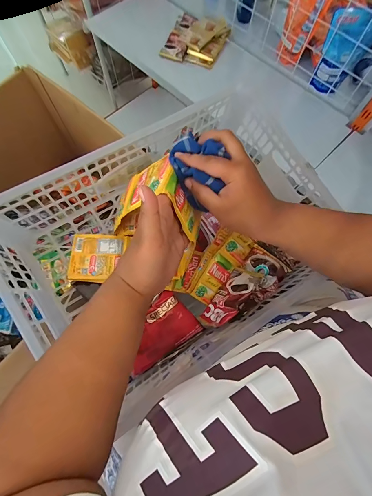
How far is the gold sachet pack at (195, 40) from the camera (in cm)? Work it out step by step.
Edges: (169, 34), (224, 46)
Physical size ≈ 17.9 cm
Size in the image = √((224 - 169)² + (46 - 34)²) = 56 px
Focal length ≈ 270 px
Depth = focal length · physical size / size in the image = 270 · 17.9 / 56 = 86.3 cm
